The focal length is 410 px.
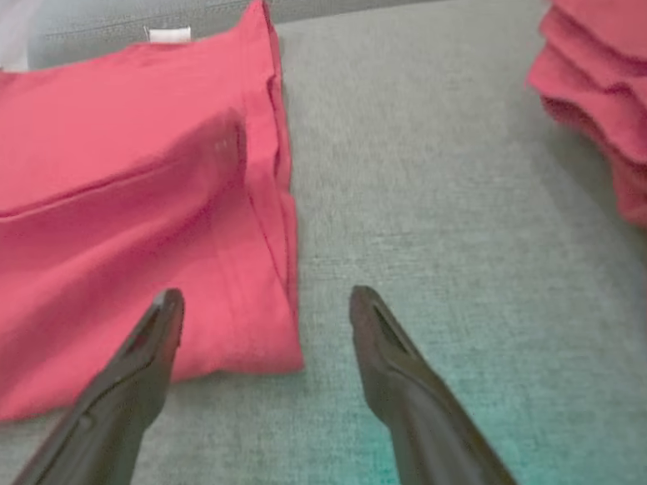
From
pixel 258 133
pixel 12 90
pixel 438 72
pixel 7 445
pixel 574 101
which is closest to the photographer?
pixel 7 445

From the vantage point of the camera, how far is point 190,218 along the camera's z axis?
133mm

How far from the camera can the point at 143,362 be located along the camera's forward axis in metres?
0.076

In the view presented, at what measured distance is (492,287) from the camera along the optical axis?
0.429 ft

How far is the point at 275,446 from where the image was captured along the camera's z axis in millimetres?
102

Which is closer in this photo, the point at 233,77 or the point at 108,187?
the point at 108,187

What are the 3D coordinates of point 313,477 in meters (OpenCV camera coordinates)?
(-0.002, 0.058, 0.099)

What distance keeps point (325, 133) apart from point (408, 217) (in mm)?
56

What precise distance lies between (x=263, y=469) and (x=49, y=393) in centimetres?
6.5

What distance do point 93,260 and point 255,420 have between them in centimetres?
7.0

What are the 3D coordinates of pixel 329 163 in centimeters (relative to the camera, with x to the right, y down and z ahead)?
(0.2, -3.1, 16.7)

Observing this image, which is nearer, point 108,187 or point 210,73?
point 108,187

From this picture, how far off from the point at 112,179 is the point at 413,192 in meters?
0.104

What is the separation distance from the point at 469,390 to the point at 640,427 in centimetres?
4.0

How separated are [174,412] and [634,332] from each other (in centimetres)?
12.8

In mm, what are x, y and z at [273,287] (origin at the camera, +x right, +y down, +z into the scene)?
(-15, 13, 121)

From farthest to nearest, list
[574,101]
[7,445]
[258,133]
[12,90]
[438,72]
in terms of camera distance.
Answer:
[12,90] > [438,72] > [258,133] > [574,101] > [7,445]

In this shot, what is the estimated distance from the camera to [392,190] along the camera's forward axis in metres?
0.157

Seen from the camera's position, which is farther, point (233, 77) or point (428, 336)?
point (233, 77)

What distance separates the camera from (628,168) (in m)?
0.129

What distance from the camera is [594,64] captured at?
0.448 feet

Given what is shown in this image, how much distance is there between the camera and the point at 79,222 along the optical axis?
126 millimetres

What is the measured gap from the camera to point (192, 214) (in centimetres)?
13.2
